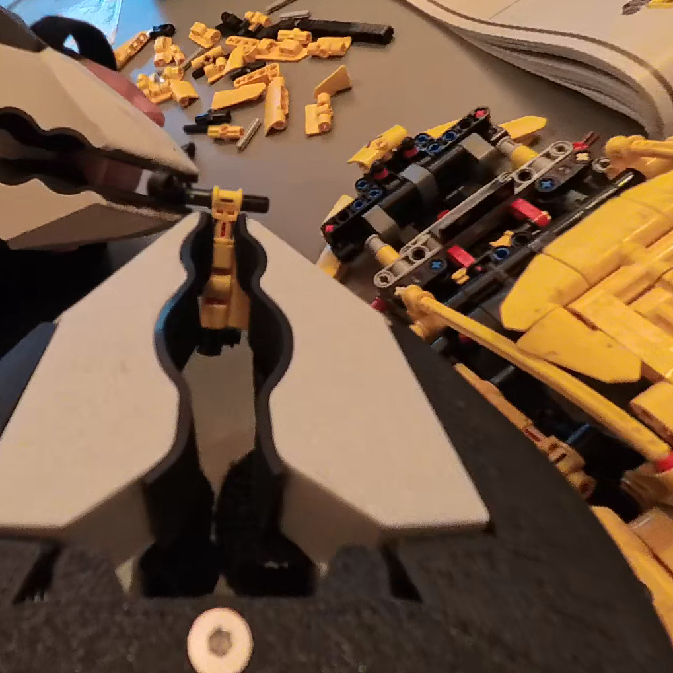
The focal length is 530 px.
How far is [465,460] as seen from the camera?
79mm

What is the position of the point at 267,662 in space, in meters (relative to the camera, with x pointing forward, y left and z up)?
(0.052, 0.007, -0.029)

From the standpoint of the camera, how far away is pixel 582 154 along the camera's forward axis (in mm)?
208

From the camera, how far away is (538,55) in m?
0.25

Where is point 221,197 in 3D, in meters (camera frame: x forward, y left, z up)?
(0.137, 0.032, 0.038)

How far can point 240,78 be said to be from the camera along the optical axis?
1.057ft

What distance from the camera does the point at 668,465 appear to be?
12.6 cm

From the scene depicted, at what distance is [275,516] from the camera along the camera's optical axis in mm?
77

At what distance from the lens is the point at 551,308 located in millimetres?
144

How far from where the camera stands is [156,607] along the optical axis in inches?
2.09

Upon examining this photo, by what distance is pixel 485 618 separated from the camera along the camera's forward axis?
0.206 feet
